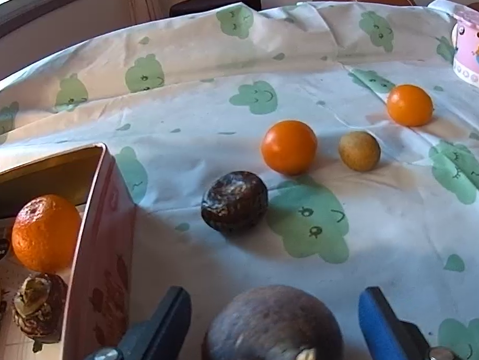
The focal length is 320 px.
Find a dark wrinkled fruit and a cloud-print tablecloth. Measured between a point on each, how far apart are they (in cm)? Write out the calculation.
Dark wrinkled fruit: at (234, 201), depth ≈ 16.0 cm
Cloud-print tablecloth: at (414, 230), depth ≈ 16.7 cm
Gap across the image ≈ 10.0 cm
Depth gap = 16.7 − 16.0 = 0.7 cm
Total distance = √(gap across the image² + depth gap²) = √(10.0² + 0.7²) = 10.0 cm
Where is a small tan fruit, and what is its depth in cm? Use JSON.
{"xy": [359, 150], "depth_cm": 19.2}
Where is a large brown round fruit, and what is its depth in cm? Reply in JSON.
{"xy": [272, 351], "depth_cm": 8.5}
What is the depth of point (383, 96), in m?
0.277
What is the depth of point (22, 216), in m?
0.136
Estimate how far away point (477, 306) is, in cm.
13.1
